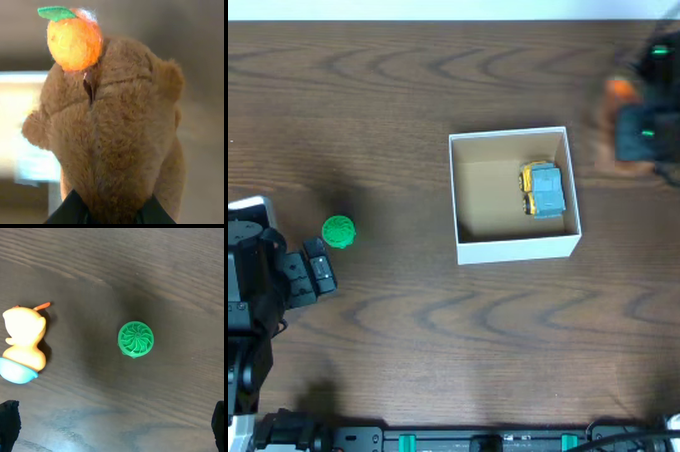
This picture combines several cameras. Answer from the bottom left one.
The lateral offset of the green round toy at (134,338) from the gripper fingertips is 0.030 m right.
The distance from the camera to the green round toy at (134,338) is 0.285 m.
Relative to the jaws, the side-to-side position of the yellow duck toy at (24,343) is 0.116 m left.
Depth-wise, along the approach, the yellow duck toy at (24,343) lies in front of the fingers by 0.163 m.
